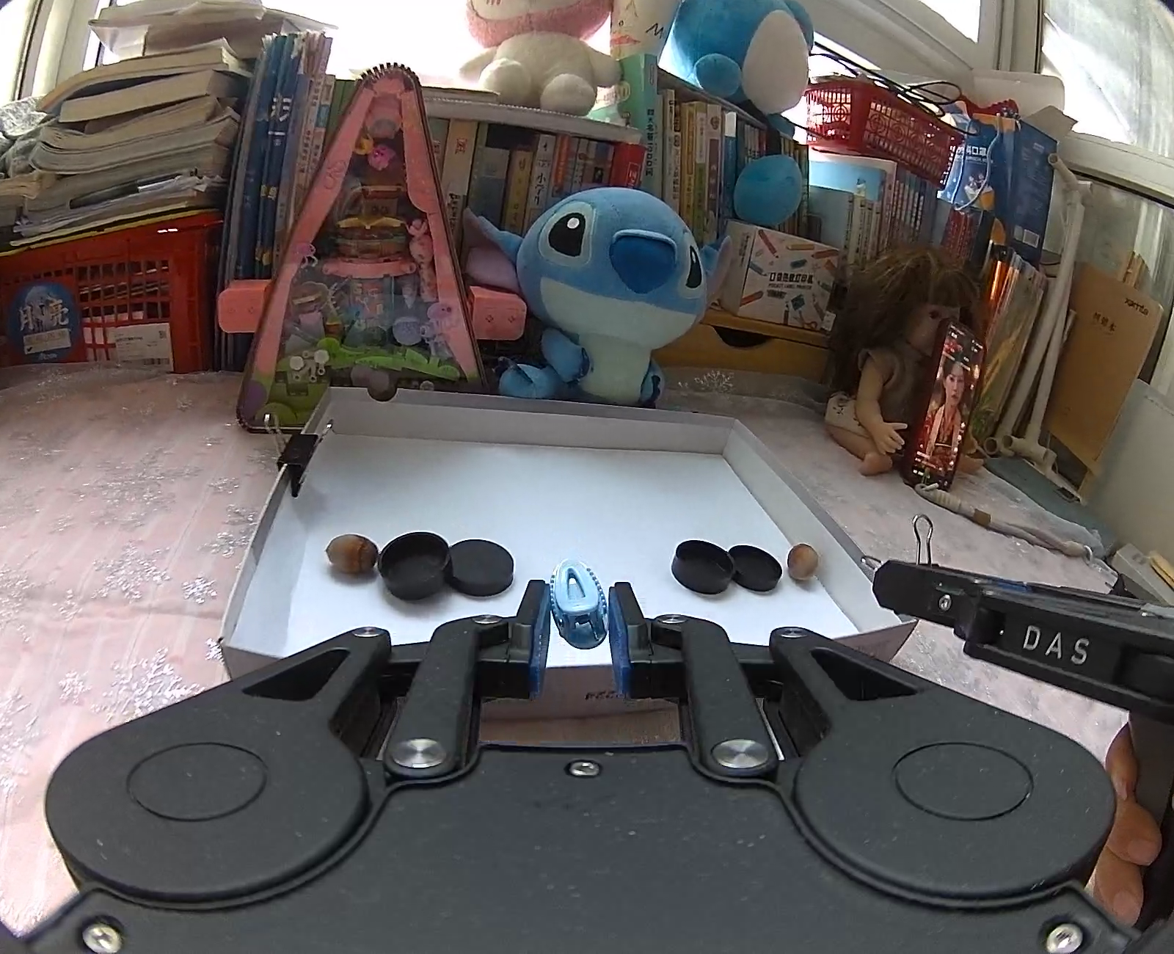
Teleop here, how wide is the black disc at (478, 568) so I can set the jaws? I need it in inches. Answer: 1.2
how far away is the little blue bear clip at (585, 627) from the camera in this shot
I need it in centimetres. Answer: 13.6
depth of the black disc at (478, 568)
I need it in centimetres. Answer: 24.9
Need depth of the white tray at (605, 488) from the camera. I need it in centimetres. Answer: 35.2
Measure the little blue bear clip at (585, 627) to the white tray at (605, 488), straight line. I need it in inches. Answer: 8.6
